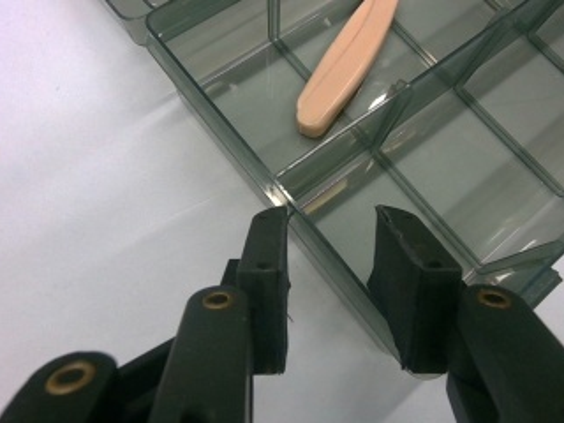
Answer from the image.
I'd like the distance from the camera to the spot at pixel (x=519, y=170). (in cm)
approximately 14.9 cm

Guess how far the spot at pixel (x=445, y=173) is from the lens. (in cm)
approximately 14.8 cm

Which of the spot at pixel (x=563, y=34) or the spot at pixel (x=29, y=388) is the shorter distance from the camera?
the spot at pixel (x=29, y=388)

